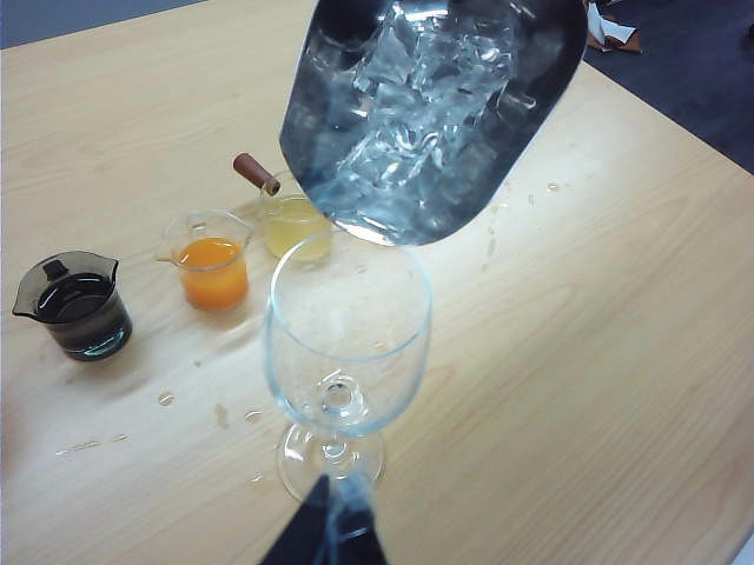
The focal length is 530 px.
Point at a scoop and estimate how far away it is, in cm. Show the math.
Position in the image: (420, 99)
Opposite edges: (284, 122), (542, 122)
Apparent size = 542 − 284 = 258 px
Physical size ≈ 11.0 cm
Depth = focal length × physical size ÷ apparent size = 530 × 11.0 ÷ 258 = 22.6 cm
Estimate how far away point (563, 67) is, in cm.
23.5
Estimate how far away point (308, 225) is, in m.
0.450
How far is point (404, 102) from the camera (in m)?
0.237
